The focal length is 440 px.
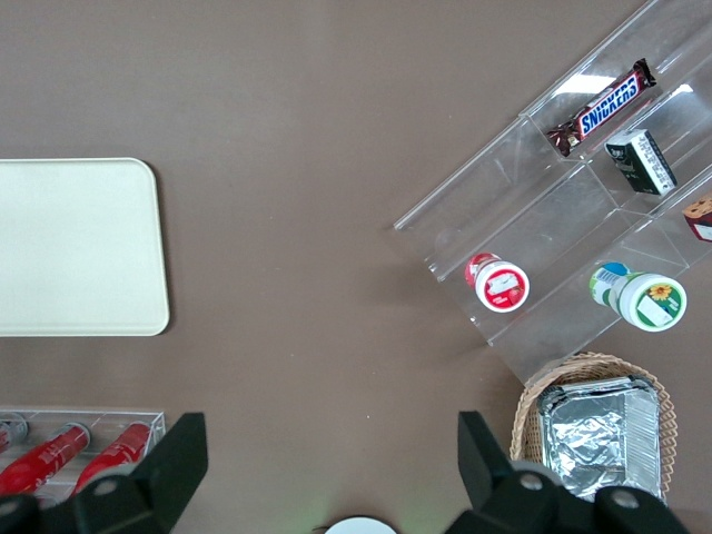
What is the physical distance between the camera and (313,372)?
64.9 centimetres

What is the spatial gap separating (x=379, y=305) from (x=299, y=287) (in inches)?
4.54

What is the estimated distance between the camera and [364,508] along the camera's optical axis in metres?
0.694

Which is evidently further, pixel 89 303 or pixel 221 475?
pixel 221 475

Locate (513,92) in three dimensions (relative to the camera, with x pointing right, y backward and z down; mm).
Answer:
(191, -561, -217)

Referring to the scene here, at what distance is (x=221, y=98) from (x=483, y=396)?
0.553m

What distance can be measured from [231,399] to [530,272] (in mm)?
470

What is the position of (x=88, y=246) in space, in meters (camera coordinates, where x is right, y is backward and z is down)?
(-0.383, -0.620, -0.024)

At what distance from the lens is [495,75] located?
1.829 ft

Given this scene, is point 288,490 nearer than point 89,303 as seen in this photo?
No

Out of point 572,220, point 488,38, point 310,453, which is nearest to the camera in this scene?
point 488,38

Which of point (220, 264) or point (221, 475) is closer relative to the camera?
point (220, 264)

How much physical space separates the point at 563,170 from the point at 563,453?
36.3 centimetres

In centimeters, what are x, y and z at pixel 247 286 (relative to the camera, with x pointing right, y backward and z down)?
(-16.3, -62.4, 3.2)

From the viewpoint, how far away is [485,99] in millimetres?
564

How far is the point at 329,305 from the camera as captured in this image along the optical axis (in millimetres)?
626

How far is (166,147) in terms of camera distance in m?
0.589

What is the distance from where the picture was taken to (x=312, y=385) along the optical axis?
653 millimetres

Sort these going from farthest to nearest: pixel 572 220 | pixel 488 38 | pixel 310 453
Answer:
pixel 310 453, pixel 572 220, pixel 488 38

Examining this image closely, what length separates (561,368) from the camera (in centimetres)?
56.8

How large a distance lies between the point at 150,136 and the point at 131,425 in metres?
0.415

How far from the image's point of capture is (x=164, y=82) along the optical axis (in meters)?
0.573

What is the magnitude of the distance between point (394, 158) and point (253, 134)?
189 millimetres
